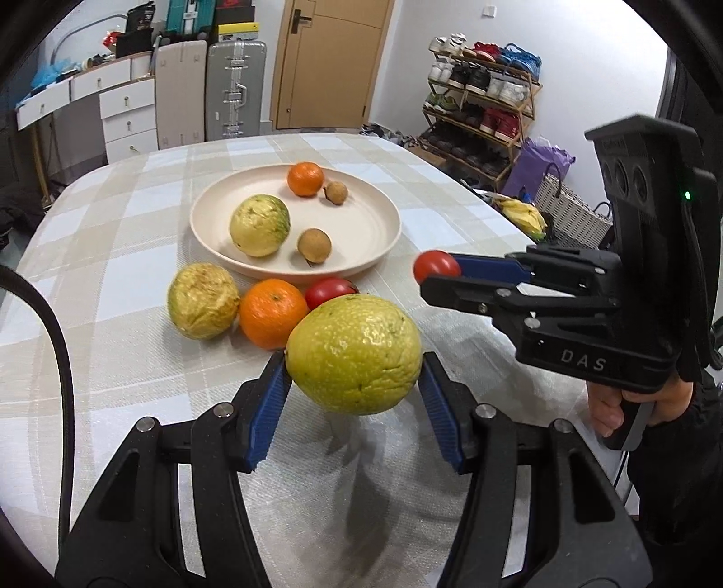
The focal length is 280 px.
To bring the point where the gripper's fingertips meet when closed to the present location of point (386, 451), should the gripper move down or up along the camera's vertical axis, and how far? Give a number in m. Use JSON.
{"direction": "down", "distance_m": 0.073}

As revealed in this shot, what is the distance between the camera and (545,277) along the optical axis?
0.149 m

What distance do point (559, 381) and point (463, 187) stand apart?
44.5 centimetres

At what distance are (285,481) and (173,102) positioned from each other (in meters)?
2.122

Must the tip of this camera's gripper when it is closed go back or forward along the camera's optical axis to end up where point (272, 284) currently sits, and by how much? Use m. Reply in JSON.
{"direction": "forward", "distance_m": 0.062}

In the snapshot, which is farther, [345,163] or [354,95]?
[354,95]

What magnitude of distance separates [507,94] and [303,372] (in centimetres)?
191.5

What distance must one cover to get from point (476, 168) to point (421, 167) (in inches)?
56.28

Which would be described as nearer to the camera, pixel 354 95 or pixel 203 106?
pixel 203 106

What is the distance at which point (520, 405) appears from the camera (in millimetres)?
187

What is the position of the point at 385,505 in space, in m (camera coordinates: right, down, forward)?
(0.018, 0.133, 0.128)

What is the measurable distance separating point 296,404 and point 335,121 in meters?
3.590

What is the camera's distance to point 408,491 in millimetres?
136

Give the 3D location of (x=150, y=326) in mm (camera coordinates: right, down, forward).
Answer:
(-170, 35, 183)

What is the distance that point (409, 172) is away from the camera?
0.529 meters

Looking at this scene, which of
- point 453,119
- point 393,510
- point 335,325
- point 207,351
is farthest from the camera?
point 453,119

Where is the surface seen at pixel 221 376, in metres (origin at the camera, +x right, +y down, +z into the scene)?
(-0.095, 0.065, 0.173)

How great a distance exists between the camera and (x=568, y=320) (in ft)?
0.308

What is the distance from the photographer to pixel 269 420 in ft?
0.271

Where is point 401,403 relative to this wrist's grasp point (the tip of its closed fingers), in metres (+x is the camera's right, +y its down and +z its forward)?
(0.033, 0.049, 0.052)

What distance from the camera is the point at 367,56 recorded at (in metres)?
2.536

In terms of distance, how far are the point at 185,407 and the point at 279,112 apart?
130.25 inches

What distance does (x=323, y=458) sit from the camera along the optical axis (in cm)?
14.6

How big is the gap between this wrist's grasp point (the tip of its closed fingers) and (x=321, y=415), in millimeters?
68

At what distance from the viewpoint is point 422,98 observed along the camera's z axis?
2420 mm

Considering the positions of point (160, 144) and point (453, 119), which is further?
point (453, 119)

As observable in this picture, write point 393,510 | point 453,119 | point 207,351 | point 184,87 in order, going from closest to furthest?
1. point 393,510
2. point 207,351
3. point 184,87
4. point 453,119
